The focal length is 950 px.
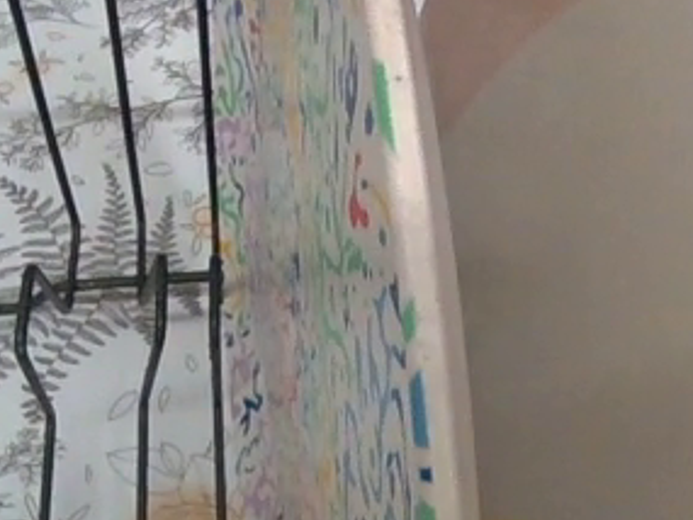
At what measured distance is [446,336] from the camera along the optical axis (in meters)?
0.073

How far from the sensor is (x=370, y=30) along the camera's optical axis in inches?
3.07

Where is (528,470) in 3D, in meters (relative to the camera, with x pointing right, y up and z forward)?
(0.041, -0.047, 0.211)

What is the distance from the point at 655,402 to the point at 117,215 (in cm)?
24.8

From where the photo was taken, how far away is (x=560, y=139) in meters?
0.198

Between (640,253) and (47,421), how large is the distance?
227mm

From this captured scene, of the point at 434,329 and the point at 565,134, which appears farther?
the point at 565,134

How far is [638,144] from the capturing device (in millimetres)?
168

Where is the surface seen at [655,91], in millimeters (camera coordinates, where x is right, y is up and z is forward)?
(55, 30, 162)

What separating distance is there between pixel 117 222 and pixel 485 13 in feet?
0.586

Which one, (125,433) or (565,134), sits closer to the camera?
(565,134)

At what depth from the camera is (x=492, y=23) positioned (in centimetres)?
23.4

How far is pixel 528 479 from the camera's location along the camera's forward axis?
21.1cm

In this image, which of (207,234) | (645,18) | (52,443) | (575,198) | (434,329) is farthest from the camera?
(207,234)

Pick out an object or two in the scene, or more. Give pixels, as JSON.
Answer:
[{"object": "multicoloured patterned plate", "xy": [302, 190]}]

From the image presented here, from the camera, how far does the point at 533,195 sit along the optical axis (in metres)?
0.209

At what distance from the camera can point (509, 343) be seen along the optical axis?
0.727 feet

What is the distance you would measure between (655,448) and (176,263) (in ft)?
0.754
